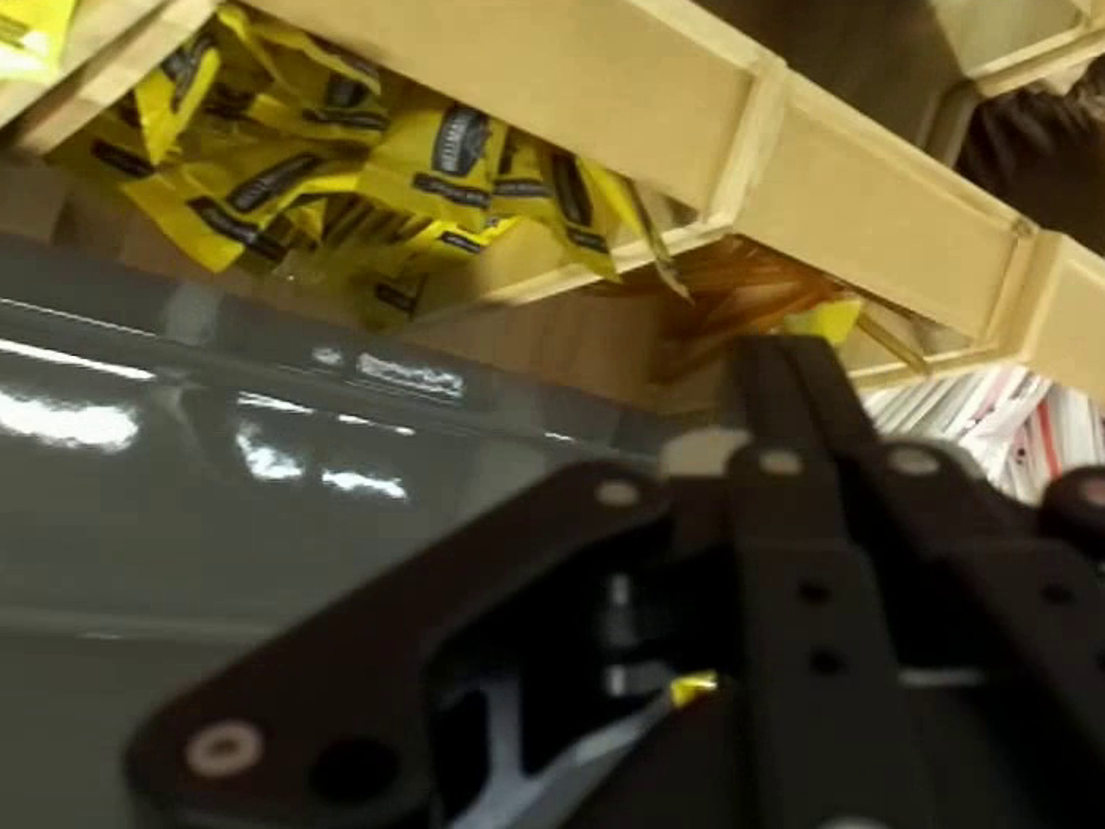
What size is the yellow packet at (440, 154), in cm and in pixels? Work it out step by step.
Real size ≈ 2.8 cm
Edges: (418, 213), (459, 105)
Size in the image = √((459 − 418)² + (213 − 105)²) = 116 px
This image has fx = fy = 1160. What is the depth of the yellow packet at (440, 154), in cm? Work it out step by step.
Distance from the camera = focal length × real size / size in the image = 1160 × 2.8 / 116 = 28.0 cm
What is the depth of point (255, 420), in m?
0.46
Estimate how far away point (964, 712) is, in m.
0.09
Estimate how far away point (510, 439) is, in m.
0.55
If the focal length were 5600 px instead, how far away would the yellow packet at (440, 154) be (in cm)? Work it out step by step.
Distance from the camera = focal length × real size / size in the image = 5600 × 2.8 / 116 = 135.2 cm
